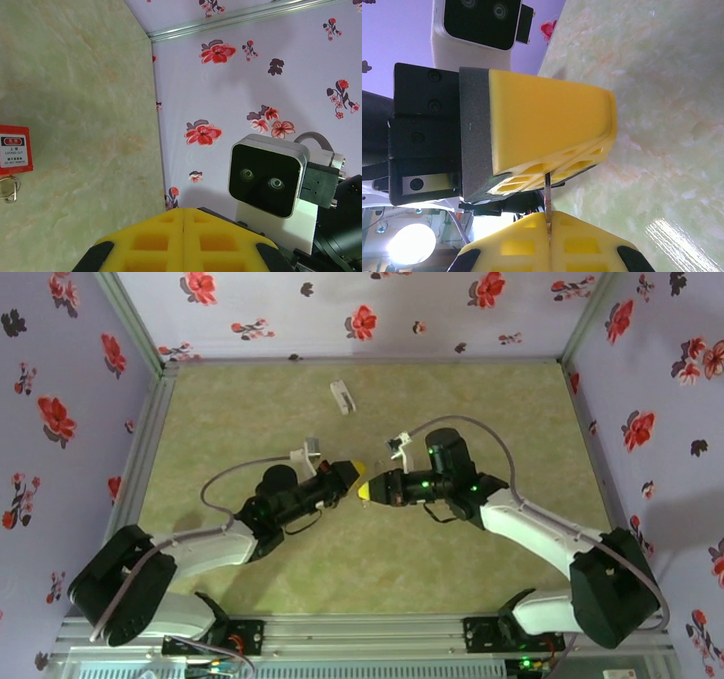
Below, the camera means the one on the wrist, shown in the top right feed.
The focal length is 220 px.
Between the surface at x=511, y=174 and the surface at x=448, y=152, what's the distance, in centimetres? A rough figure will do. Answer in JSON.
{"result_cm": 5}
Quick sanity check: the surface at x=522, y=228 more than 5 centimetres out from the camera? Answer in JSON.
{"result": true}
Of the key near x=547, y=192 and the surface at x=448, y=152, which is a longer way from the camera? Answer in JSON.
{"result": "surface at x=448, y=152"}
